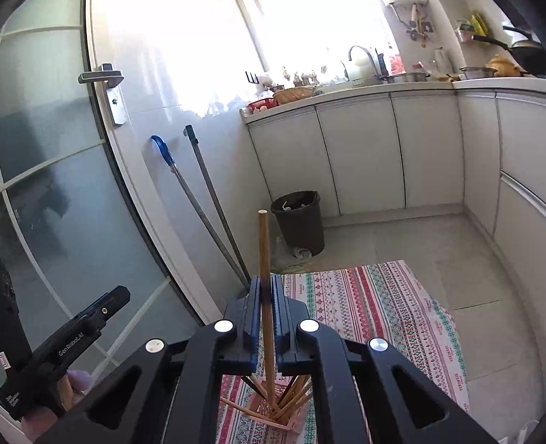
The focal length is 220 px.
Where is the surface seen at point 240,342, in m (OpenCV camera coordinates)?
(-0.012, 0.045, 0.074)

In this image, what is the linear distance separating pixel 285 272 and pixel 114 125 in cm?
93.7

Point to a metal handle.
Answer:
(101, 76)

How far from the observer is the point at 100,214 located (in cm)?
34.9

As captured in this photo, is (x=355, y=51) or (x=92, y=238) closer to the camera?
(x=92, y=238)

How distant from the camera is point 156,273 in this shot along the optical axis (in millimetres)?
473

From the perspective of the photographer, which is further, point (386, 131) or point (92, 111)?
point (386, 131)

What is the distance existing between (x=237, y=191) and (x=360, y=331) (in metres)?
0.808

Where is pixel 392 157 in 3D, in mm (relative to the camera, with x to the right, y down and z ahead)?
(626, -341, 1010)

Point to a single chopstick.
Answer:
(264, 250)

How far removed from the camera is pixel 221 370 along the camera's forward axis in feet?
0.213

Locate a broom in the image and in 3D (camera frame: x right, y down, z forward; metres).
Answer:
(191,197), at (-0.254, -0.078, 0.659)

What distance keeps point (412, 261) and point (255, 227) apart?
0.795m

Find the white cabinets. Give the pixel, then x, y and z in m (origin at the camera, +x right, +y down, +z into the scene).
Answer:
(361, 152), at (0.461, -0.364, 1.058)

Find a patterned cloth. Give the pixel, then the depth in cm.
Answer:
(378, 308), 44.6 cm

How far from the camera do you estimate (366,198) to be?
1.177m

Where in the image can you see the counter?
(414, 86)

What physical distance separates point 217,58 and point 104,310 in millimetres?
1282

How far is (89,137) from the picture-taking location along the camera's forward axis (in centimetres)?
31.5

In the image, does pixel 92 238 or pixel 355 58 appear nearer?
pixel 92 238

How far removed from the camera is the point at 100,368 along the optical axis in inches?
9.94

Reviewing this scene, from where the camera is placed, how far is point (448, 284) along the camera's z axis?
671mm

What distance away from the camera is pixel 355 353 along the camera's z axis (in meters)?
0.069
